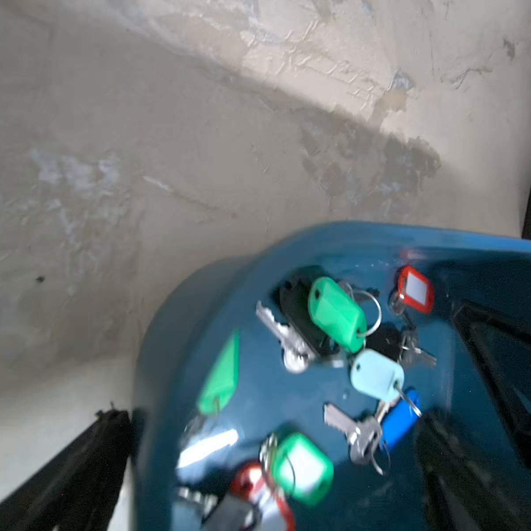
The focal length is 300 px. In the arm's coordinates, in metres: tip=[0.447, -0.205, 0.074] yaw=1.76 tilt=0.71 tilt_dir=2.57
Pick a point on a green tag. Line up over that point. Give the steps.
Green tag: pixel (228, 366)
Spot straight below the gripper: (226, 382)
Error right in the picture ≈ 0.001 m
Error up in the picture ≈ 0.007 m
Picture right, in the arm's axes = (cos(yaw), sin(yaw)) = (cos(1.76), sin(1.76)) = (-0.188, 0.982)
Picture up, in the arm's axes = (-sin(yaw), cos(yaw)) = (-0.982, -0.188)
Move = error right × picture right + error up × picture up = 0.001 × (-0.188, 0.982) + 0.007 × (-0.982, -0.188) = (-0.007, 0.000) m
Target = tip + move = (0.447, -0.205) + (-0.007, 0.000) = (0.440, -0.205) m
Length of the move = √((-0.007)² + 0.000²) = 0.007 m
Lined up before moving (within 0.02 m)? 0.007 < 0.02, so yes
